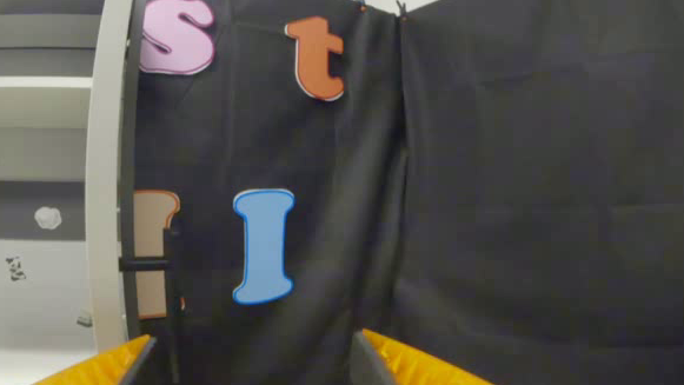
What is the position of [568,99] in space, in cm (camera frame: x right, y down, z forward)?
(55.9, -23.8, 77.2)

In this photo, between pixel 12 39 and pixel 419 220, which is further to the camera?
pixel 419 220

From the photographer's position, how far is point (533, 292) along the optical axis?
30.28 inches

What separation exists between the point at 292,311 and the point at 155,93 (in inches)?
25.92

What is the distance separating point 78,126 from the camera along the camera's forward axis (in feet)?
1.723

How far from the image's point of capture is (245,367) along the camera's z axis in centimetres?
80.0

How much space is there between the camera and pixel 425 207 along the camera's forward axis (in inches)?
39.82

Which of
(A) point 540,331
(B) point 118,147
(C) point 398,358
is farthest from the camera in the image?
(A) point 540,331

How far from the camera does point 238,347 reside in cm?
79.1

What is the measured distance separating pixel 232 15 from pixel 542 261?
38.82 inches

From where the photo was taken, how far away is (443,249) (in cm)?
95.3

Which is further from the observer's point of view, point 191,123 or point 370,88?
point 370,88

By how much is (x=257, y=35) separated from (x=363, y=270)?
738mm

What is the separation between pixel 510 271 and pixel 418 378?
814mm

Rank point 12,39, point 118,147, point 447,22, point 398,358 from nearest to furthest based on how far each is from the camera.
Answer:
1. point 398,358
2. point 118,147
3. point 12,39
4. point 447,22

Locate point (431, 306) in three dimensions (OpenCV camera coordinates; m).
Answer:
(0.247, 0.334, 0.938)

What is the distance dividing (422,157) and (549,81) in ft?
1.398

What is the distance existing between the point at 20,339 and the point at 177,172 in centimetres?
51.1

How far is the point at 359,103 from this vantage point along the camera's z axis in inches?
40.03

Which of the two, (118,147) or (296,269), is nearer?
(118,147)

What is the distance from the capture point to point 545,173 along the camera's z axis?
79.9cm

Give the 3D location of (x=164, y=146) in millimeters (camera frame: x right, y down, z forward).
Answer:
(-357, -107, 696)

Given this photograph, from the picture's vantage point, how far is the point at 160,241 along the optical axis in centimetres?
67.7
